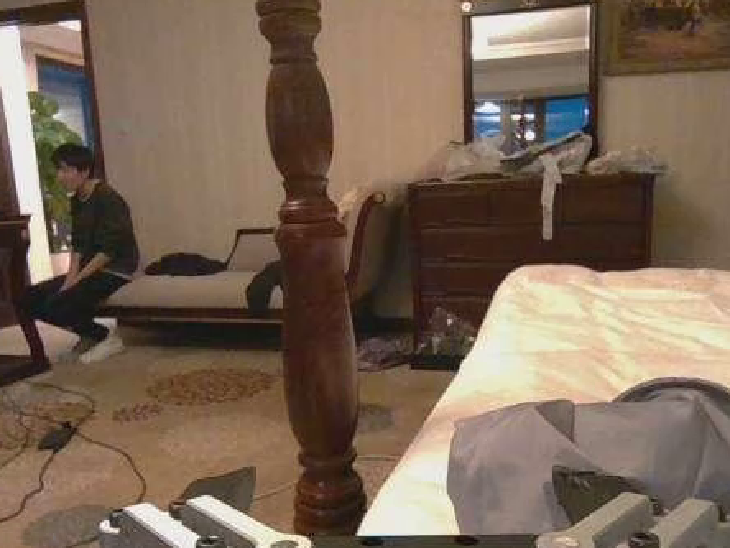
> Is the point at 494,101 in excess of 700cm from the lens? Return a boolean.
False
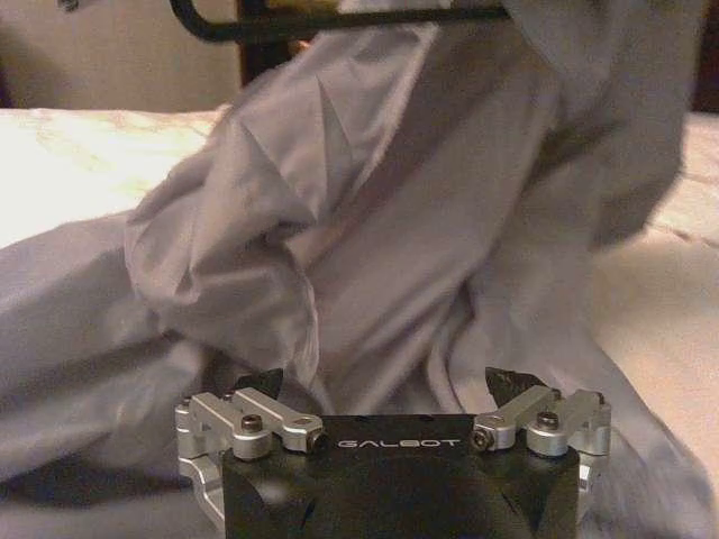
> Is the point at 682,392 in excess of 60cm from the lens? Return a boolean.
False
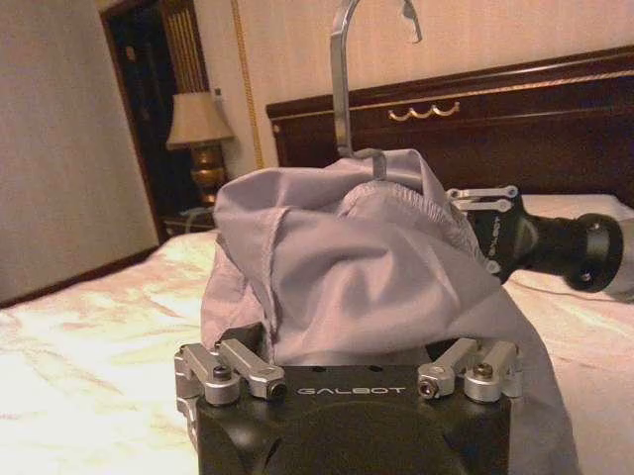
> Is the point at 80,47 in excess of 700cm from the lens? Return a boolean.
False
